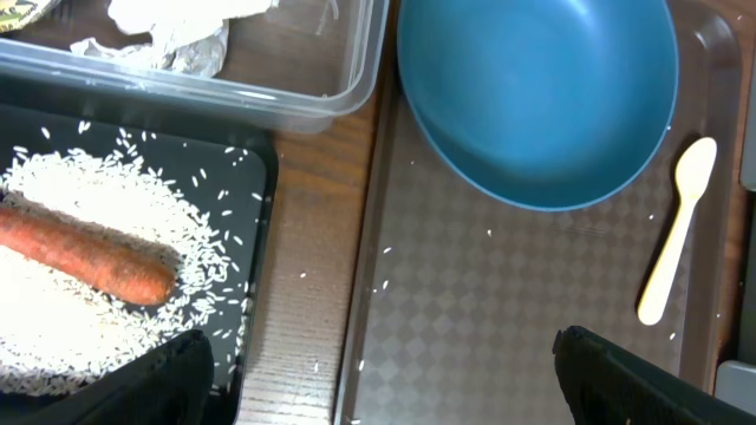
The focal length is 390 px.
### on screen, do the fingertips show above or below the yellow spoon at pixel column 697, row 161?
below

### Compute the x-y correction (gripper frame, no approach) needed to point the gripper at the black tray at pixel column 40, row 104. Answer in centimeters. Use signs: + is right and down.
[-20.1, -3.1]

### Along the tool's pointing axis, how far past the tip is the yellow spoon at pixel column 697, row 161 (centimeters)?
23.2

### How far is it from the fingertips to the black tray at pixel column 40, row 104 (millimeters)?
259

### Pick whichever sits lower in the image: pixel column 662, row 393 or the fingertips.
pixel column 662, row 393

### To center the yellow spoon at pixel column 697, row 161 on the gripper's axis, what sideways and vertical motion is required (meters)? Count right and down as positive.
[0.263, 0.028]

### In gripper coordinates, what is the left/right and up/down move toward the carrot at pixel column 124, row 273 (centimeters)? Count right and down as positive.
[-14.3, 5.1]

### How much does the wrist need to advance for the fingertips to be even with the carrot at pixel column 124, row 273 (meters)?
0.105

